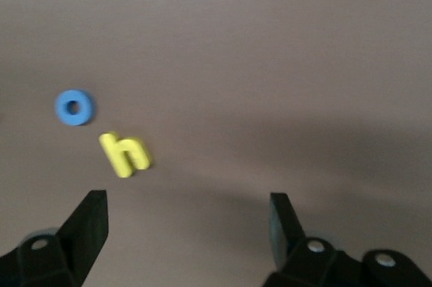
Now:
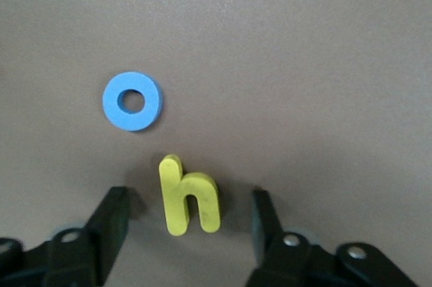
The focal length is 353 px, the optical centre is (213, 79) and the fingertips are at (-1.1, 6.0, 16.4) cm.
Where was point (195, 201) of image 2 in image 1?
[129, 153]
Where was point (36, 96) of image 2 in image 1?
[22, 122]
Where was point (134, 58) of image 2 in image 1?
[70, 80]
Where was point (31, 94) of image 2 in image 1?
[19, 122]
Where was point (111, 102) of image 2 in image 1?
[60, 111]
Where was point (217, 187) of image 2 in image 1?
[143, 142]
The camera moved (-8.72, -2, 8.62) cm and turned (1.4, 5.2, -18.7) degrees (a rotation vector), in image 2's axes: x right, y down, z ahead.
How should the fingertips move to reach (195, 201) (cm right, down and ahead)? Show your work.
Match in image 1: (129, 153)
Lens distortion: small
Corrected for the turn = (129, 153) rotated by (-1.4, -5.2, 18.7) degrees = (73, 127)
Shift in x = 73 − 195 = -122 px
Pixels from centre = 73 − 213 = -140 px
Depth = (focal length × move right − pixels from centre × move ahead) / shift = (353 × (-8.72) − (-140) × 8.62) / (-122) = (-3078.16 − (-1206.8)) / (-122) = -1871.36 / (-122) = 15.3 cm
Right of the camera = (x − centre x) × depth / focal length = (195 − 213) × 15.3 / 353 = -0.8 cm
Down from the camera = (y − centre y) × depth / focal length = (201 − 79) × 15.3 / 353 = 5.3 cm
From the fingertips = (right, down, depth) − fingertips = (-0.8, 5.3, 15.3) − (-1.1, 6.0, 16.4) = (0.3, -0.7, -1.1) cm
Would closing now pinch that exact spot? yes
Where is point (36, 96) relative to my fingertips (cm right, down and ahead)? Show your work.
Match in image 1: (22, 122)
Lens distortion: small
Corrected for the turn = (22, 122) rotated by (-1.4, -5.2, 18.7) degrees = (-27, 61)
Shift in x = -27 − 36 = -63 px
Pixels from centre = -27 − 213 = -240 px
Depth = (focal length × move right − pixels from centre × move ahead) / shift = (353 × (-8.72) − (-240) × 8.62) / (-63) = (-3078.16 − (-2068.8)) / (-63) = -1009.36 / (-63) = 16.0 cm
Right of the camera = (x − centre x) × depth / focal length = (36 − 213) × 16.0 / 353 = -8.0 cm
Down from the camera = (y − centre y) × depth / focal length = (96 − 79) × 16.0 / 353 = 0.8 cm
From the fingertips = (right, down, depth) − fingertips = (-8.0, 0.8, 16.0) − (-1.1, 6.0, 16.4) = (-6.9, -5.2, -0.4) cm
Would closing now pinch that exact spot? no
